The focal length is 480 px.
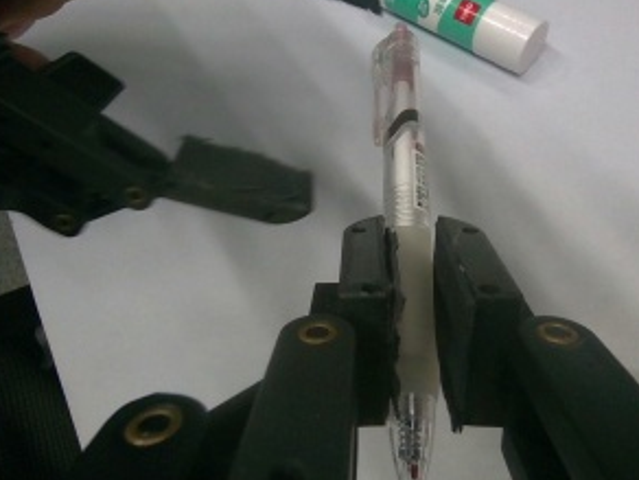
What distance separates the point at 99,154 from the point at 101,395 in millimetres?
128

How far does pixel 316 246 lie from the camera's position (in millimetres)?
213

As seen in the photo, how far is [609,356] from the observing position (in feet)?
0.20

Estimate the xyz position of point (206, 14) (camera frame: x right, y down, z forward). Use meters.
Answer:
(-0.068, -0.137, 0.293)

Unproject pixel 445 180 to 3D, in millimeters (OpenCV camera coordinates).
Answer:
(57, -27, 210)

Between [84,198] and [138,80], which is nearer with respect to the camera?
[84,198]

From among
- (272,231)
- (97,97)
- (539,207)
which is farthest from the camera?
(272,231)

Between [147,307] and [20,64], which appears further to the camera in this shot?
[147,307]

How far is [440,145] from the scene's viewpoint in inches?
8.57

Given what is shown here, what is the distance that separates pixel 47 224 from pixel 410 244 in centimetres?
10.6

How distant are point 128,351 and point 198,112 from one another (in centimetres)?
12.8

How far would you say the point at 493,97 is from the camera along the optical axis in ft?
0.72

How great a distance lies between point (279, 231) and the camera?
0.726ft

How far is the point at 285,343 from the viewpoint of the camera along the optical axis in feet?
0.23

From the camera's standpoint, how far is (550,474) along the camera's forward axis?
0.06 m

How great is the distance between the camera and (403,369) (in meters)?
0.08

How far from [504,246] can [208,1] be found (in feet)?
0.77

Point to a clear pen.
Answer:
(403, 136)
